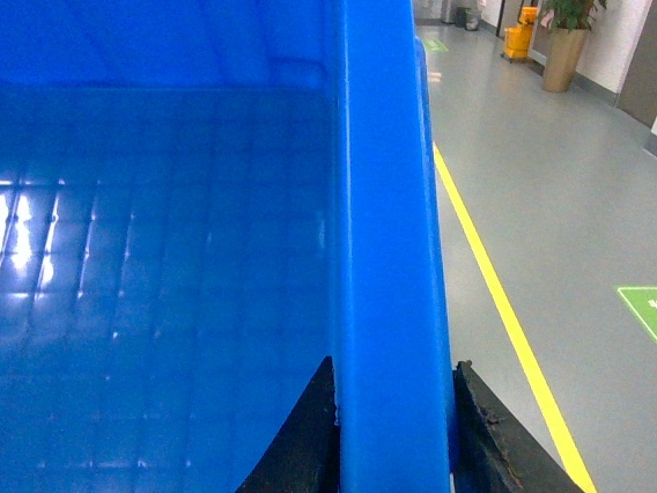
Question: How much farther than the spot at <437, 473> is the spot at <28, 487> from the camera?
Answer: 13.9 centimeters

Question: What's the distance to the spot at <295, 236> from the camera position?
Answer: 25.0 centimeters

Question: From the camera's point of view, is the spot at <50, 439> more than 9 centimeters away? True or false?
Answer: true

